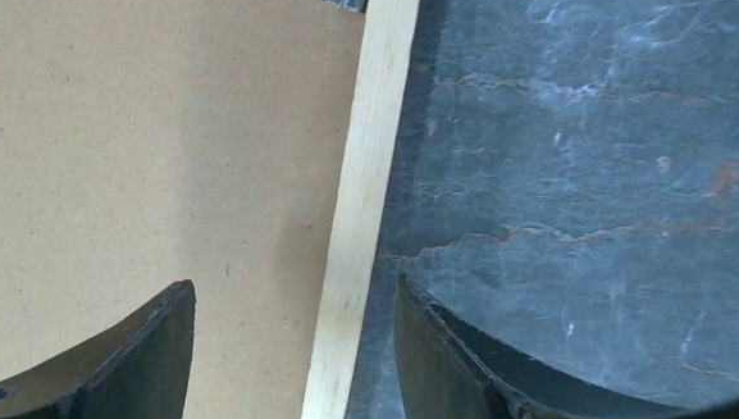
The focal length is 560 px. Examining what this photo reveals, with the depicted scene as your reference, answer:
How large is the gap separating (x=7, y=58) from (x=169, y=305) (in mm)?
135

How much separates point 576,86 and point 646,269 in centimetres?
6.4

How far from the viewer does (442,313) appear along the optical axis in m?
0.117

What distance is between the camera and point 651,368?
0.647 ft

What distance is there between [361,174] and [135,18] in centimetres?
9.4

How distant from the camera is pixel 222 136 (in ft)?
0.618

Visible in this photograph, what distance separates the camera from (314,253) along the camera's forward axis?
19.4cm

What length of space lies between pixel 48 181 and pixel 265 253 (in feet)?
0.282

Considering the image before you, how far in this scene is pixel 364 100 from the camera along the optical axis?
7.15 inches

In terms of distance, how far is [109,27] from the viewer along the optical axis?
18.2 cm

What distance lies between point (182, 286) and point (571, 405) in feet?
0.309

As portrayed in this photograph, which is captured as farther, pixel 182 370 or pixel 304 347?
pixel 304 347

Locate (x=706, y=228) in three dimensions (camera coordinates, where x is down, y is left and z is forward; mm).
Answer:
(6, -105, 189)

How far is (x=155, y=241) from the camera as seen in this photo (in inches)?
7.63

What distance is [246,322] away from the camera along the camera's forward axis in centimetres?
19.7

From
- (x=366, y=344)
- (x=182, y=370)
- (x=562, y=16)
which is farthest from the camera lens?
(x=366, y=344)

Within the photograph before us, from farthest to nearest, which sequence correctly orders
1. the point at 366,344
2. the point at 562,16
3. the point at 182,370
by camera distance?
the point at 366,344
the point at 562,16
the point at 182,370

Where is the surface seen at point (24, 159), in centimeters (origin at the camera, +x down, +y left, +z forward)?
(-1.9, 12.7, 19.0)

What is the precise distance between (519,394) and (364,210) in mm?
115

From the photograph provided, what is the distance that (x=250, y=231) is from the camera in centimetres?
19.3

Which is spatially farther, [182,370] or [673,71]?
[673,71]

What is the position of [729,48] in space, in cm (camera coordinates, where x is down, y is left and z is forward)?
(-4.8, -10.6, 18.1)
